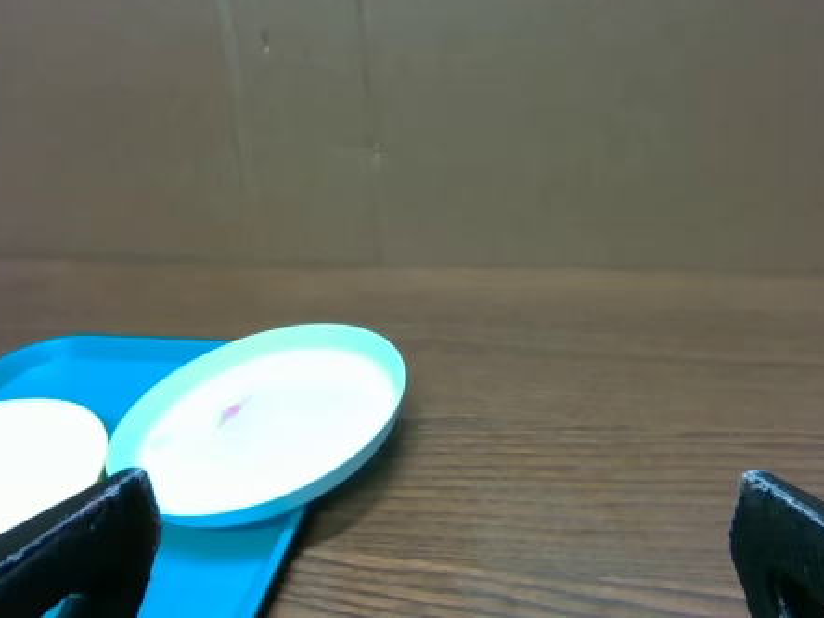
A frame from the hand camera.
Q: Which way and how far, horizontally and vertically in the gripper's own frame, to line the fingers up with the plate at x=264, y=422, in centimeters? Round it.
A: 12 centimeters to the left / 18 centimeters down.
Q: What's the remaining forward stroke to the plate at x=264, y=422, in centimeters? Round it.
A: Approx. 25 centimeters.
